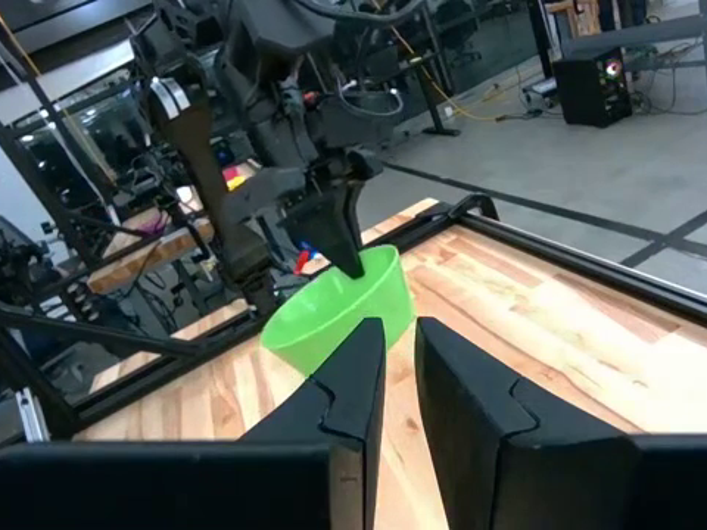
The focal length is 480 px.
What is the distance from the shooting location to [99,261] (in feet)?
5.713

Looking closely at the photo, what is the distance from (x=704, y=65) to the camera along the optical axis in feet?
9.045

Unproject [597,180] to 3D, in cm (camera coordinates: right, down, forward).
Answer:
(137.8, -47.9, 267.3)

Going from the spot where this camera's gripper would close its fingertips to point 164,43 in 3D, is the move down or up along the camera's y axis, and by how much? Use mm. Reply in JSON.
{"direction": "up", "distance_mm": 236}

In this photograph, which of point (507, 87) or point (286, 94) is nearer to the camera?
point (286, 94)

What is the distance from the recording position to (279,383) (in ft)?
2.143

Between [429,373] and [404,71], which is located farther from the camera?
[404,71]

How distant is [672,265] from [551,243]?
5.051ft

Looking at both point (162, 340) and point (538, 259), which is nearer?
point (538, 259)

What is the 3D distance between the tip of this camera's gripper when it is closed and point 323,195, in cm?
26.4

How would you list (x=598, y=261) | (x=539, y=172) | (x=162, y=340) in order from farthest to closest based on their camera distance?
(x=539, y=172)
(x=162, y=340)
(x=598, y=261)

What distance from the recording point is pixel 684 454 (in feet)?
0.114

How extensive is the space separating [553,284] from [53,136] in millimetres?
3969

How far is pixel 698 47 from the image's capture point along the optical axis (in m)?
2.865

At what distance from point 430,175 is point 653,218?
6.270 ft

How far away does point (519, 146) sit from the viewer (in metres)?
3.628

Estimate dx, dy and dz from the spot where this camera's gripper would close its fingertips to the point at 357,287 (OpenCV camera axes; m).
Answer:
(-0.009, 0.001, 0.290)

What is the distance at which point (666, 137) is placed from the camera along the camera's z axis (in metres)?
2.766

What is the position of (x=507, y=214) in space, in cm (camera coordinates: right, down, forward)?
(90.4, -29.9, 280.0)

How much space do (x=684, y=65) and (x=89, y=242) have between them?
3.377 m

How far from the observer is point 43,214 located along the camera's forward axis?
6.796 feet

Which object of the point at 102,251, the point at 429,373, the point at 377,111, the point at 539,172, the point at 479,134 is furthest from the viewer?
the point at 479,134

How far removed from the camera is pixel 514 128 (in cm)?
399.8

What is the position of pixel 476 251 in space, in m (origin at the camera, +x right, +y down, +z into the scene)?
(0.192, -0.022, 0.745)

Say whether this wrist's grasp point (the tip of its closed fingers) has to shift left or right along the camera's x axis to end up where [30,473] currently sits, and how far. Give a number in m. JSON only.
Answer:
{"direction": "left", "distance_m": 0.035}

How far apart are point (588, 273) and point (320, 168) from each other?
38.4 centimetres

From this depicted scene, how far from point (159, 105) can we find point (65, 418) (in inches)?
19.92
